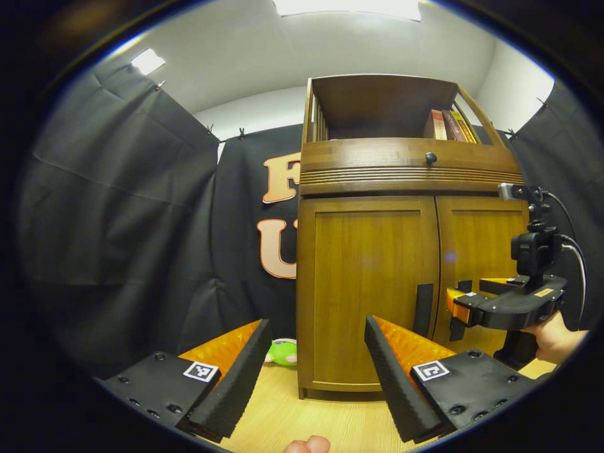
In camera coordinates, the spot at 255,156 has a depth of 113 cm.
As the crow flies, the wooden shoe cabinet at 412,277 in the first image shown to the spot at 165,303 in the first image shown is 95 cm.
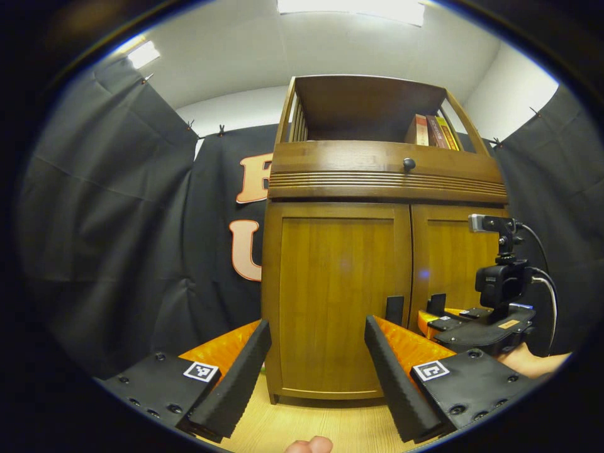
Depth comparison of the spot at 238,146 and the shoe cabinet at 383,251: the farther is the spot at 238,146.
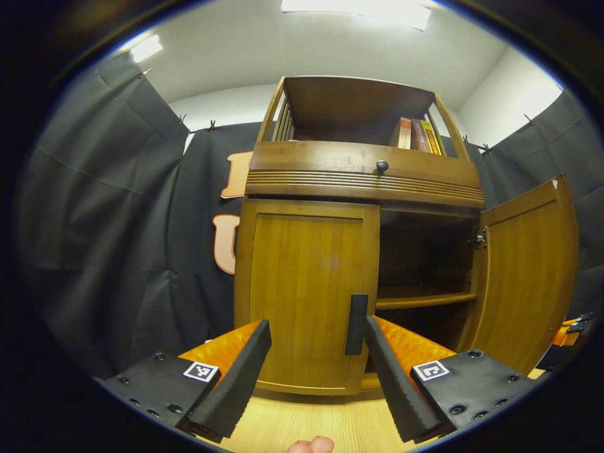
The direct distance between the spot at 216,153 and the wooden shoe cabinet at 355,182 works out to 98 cm.
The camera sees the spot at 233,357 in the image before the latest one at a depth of 9 cm.
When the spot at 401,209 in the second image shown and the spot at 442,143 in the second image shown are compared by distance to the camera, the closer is the spot at 401,209 in the second image shown.
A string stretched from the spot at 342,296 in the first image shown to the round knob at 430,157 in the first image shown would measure 39 cm.
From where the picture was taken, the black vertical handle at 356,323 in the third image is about 32 cm away.
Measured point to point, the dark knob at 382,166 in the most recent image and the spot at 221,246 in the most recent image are 80 cm apart.
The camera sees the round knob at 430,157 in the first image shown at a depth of 35 cm.
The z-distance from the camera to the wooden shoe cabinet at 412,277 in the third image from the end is 35 cm.
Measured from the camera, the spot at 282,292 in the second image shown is 37 cm away.
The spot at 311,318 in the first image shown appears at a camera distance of 38 cm.
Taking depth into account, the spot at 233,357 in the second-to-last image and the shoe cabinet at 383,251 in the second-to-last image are 34 cm apart.
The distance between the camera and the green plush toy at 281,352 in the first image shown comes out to 54 cm.
